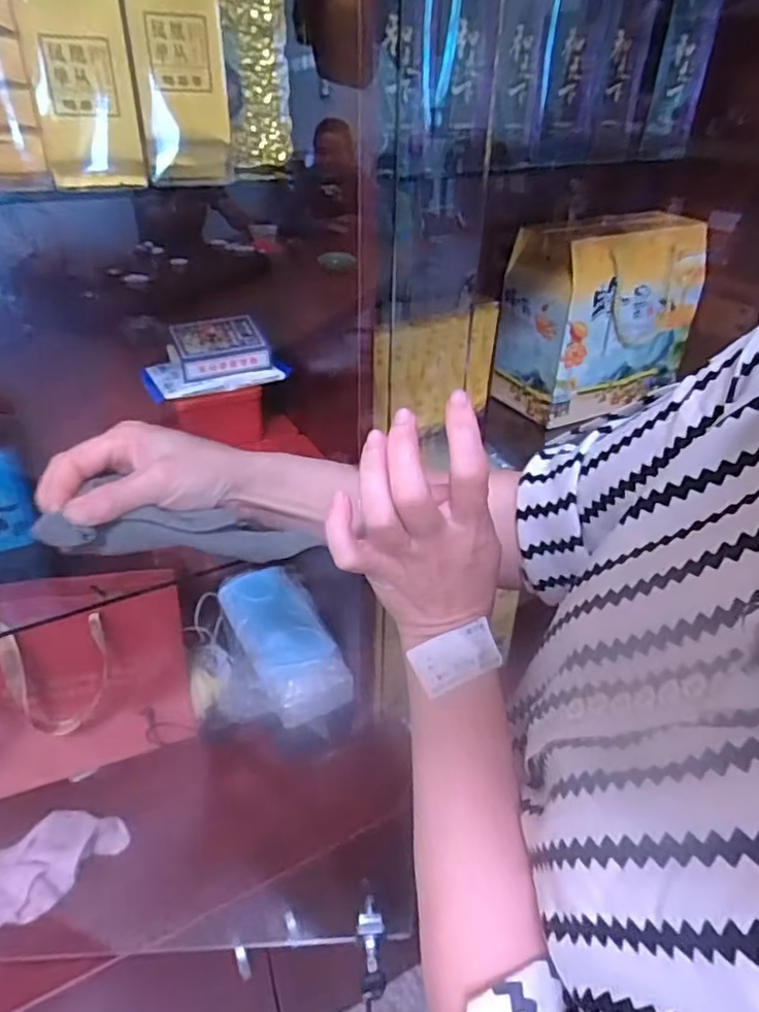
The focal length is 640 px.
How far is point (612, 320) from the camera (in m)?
0.806
